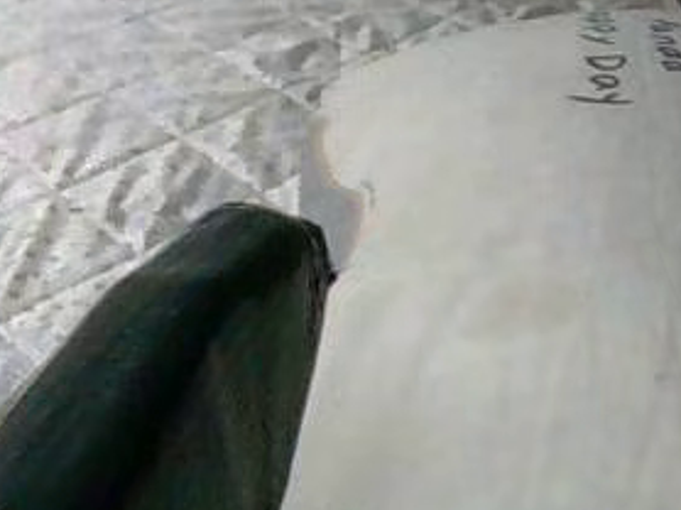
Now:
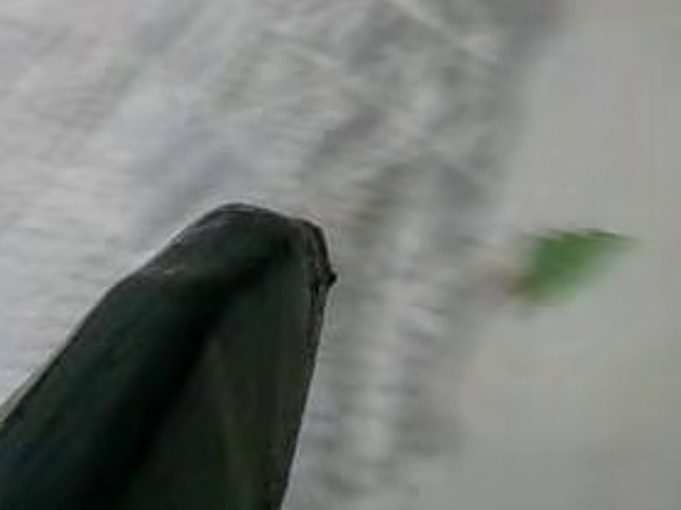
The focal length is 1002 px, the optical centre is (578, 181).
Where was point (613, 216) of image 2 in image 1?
out of view
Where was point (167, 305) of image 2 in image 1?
on the gripper
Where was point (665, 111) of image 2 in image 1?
[431, 380]
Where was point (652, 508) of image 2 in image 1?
out of view
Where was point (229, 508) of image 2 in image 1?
on the gripper
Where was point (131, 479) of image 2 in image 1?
on the gripper
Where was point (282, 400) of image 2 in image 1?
on the gripper
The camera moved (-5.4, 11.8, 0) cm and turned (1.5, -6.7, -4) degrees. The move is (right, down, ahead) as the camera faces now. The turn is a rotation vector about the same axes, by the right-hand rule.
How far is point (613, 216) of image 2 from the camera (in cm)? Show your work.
In image 1: out of view, so can't triangulate
Depth by eye ≈ 37.8 cm
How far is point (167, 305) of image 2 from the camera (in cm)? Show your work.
In image 1: it moves with the camera, so can't triangulate
Depth by eye ≈ 7.3 cm
